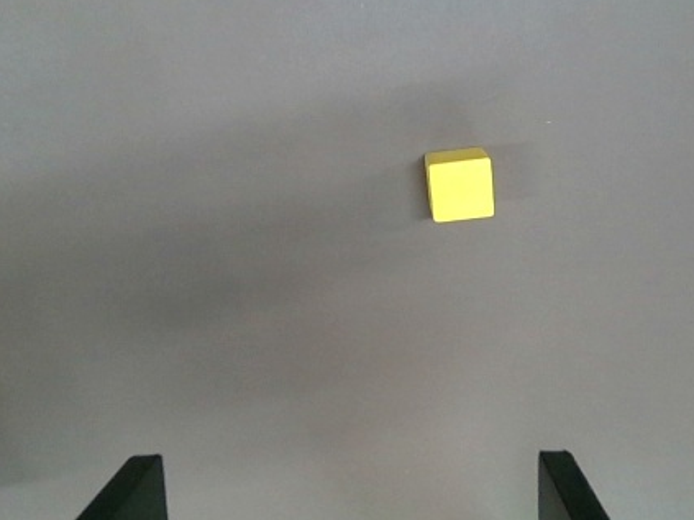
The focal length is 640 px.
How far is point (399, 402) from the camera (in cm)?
62.8
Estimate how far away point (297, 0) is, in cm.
50.8
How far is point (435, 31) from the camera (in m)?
0.517
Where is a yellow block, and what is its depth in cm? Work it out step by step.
Pixel: (458, 187)
Endpoints: (427, 188), (493, 181)
Span in the image = sqrt((493 - 427)^2 + (188 - 181)^2) = 66 px
Actual span: about 5.2 cm
Distance from the camera = focal length * actual span / span in the image = 640 * 5.2 / 66 = 50.4 cm
